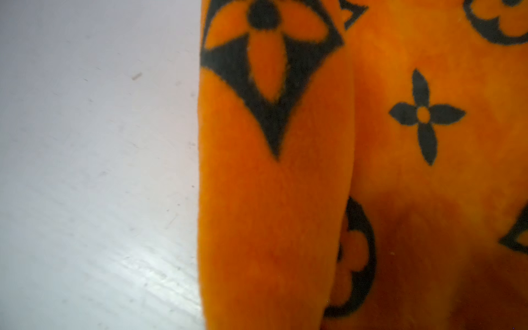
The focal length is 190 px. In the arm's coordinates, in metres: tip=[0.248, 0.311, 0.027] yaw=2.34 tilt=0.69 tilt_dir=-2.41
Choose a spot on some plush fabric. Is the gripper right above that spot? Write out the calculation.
Plush fabric: at (420, 155)
Spot straight below the gripper: (263, 258)
Error right in the image ≈ 0.097 m
Error up in the image ≈ 0.060 m
Image right, in the arm's axes = (cos(yaw), sin(yaw)) = (cos(2.34), sin(2.34)) = (-0.696, 0.718)
Image up, in the arm's axes = (-sin(yaw), cos(yaw)) = (-0.718, -0.696)
Move = error right · image right + error up · image up = 0.097 · (-0.696, 0.718) + 0.060 · (-0.718, -0.696) = (-0.111, 0.028) m
Target = tip + move = (0.248, 0.311) + (-0.111, 0.028) = (0.137, 0.339) m
Length of the move = √((-0.111)² + 0.028²) = 0.114 m
Lined up (within 0.02 m)? 0.114 ≥ 0.02, so no
